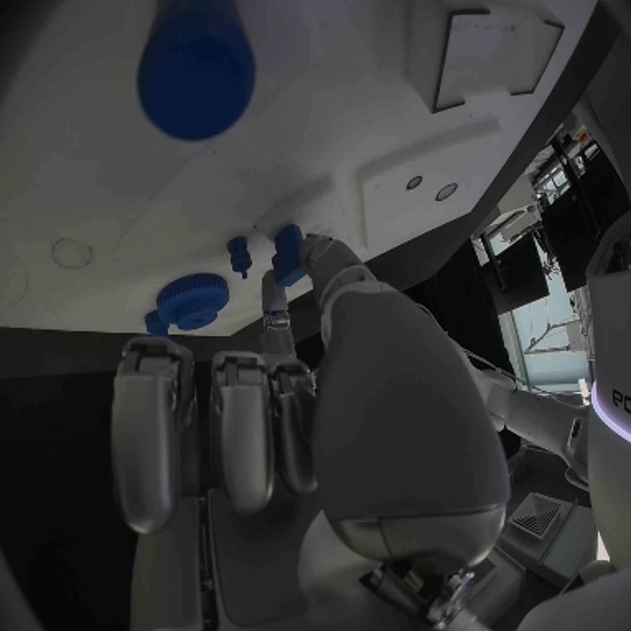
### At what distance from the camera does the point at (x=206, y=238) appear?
It's 125 mm away.

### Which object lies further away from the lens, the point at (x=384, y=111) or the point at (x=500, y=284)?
It would be the point at (x=500, y=284).

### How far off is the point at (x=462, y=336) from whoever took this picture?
It's 1281 mm away.

